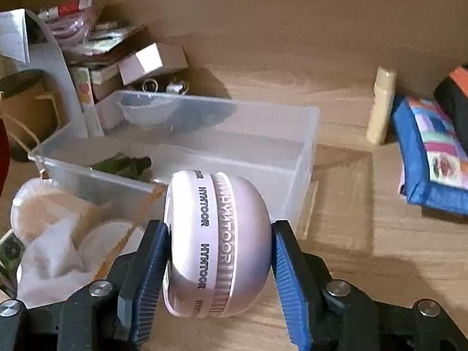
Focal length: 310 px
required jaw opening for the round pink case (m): 0.035
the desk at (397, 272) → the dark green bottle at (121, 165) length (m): 0.281
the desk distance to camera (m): 0.217
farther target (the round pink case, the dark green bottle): dark green bottle
